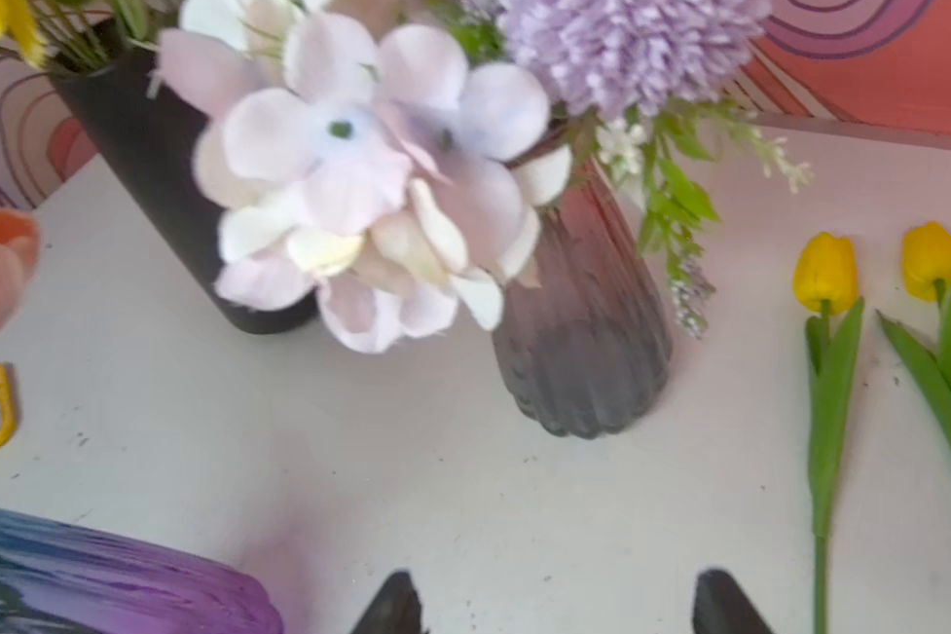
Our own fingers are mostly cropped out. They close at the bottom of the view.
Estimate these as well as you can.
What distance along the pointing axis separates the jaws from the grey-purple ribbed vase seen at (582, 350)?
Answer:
roughly 21.8cm
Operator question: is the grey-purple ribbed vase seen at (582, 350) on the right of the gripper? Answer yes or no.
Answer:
yes
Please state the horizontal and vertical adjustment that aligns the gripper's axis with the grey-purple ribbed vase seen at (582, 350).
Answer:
right 1.2cm and down 11.5cm
